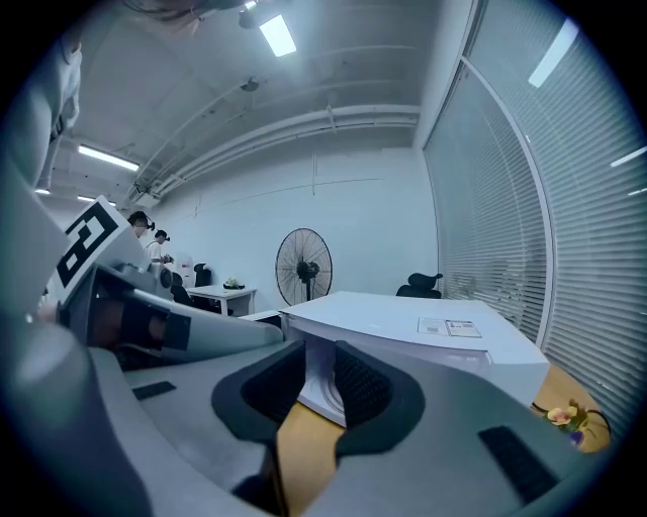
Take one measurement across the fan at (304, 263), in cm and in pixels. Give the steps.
Actual span ≈ 56.5 cm
Edges: (276, 272), (330, 257)
Span in pixels = √((330 - 276)² + (272 - 257)²) = 56 px
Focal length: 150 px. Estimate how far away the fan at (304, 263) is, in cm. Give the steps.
Distance = focal length × actual span / span in pixels = 150 × 56.5 / 56 = 151.3 cm
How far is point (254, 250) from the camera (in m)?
2.020
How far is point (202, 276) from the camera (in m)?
2.105
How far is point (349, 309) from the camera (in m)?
0.314
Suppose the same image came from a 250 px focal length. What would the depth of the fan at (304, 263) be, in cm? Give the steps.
Distance = focal length × actual span / span in pixels = 250 × 56.5 / 56 = 252.2 cm
